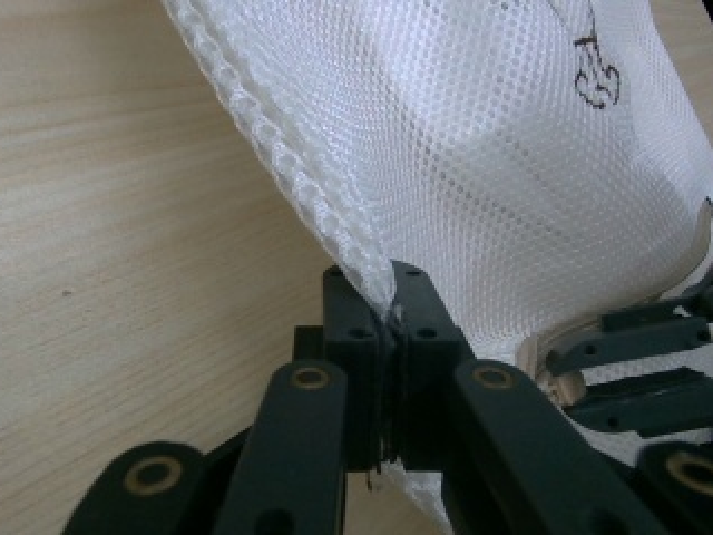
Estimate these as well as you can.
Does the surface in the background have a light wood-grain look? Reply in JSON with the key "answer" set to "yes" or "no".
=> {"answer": "yes"}
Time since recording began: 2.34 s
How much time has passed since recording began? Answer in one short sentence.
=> 2.34 seconds have passed since recording began.
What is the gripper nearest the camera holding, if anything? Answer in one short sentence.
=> It is pinching the edge of a piece of white mesh fabric.
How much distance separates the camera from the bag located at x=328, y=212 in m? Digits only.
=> 0.093
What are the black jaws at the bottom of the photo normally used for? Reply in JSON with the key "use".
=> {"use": "gripping and holding objects"}
